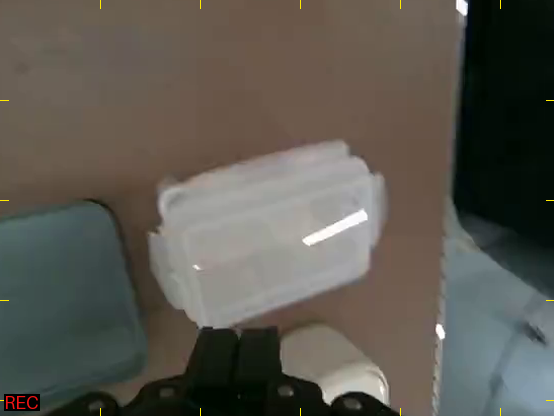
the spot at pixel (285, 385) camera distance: 105 millimetres
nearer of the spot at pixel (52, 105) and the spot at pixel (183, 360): the spot at pixel (52, 105)
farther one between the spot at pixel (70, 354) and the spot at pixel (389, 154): the spot at pixel (389, 154)
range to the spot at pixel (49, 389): 475 millimetres
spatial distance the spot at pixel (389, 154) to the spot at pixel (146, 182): 357 millimetres
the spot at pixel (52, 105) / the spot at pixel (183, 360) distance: 370 millimetres
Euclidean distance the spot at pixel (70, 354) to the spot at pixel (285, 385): 475 millimetres
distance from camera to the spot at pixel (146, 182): 473 millimetres
